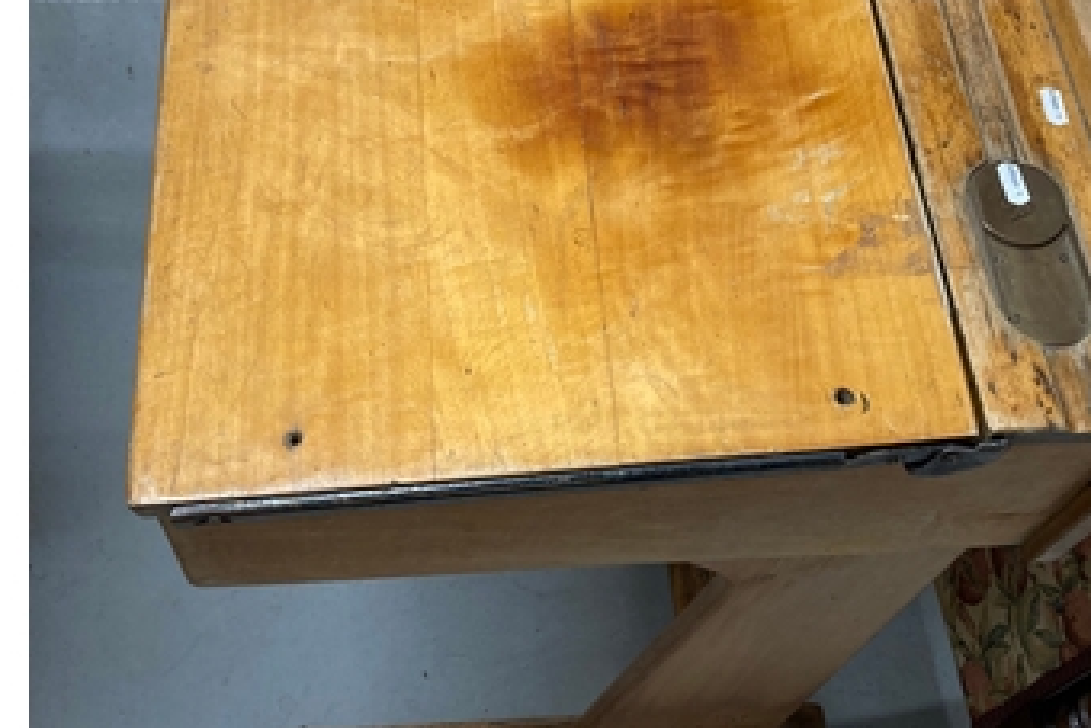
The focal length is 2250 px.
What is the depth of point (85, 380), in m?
1.798
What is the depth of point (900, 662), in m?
1.761
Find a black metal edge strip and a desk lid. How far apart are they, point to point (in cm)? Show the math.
Black metal edge strip: at (588, 482), depth ≈ 107.8 cm
Desk lid: at (566, 81), depth ≈ 117.9 cm
Difference in the image plane ≈ 20.4 cm
Depth difference = 117.9 − 107.8 = 10.1 cm
Distance = √(difference in the image plane² + depth difference²) = √(20.4² + 10.1²) = 22.8 cm
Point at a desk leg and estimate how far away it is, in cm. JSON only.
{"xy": [652, 703], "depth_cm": 156.6}
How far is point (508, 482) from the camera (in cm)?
107.5
